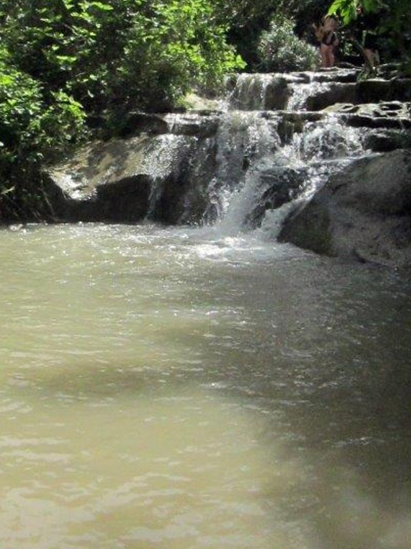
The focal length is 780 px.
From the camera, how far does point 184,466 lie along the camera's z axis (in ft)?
11.5

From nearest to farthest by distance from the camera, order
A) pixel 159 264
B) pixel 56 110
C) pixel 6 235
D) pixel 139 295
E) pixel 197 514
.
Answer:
1. pixel 197 514
2. pixel 139 295
3. pixel 159 264
4. pixel 6 235
5. pixel 56 110

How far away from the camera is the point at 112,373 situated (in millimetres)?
4602

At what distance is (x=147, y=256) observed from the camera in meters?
8.66

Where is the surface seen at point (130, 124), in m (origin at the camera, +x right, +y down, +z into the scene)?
(-1.25, -2.49, 12.70)

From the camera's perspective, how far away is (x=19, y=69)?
12936mm

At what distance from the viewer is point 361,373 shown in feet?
15.9

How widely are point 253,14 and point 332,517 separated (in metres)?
12.7

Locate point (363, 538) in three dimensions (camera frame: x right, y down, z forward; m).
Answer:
(0.57, 0.95, 2.99)

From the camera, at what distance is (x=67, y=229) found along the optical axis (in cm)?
1062

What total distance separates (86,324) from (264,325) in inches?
51.7

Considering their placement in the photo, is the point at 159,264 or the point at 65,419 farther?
the point at 159,264

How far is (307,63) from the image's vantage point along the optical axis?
18505 millimetres

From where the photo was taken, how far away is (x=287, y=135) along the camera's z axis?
37.6ft

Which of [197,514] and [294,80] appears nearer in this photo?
[197,514]

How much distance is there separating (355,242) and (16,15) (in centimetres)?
836

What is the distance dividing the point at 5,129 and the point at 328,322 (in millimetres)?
7195

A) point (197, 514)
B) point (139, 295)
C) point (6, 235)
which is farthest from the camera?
point (6, 235)

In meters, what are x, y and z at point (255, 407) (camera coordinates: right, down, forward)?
(0.26, 0.69, 4.22)

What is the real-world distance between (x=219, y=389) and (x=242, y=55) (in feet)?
55.7

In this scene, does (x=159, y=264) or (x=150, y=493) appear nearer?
(x=150, y=493)

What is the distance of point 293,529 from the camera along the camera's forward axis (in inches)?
120

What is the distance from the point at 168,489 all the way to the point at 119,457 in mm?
349
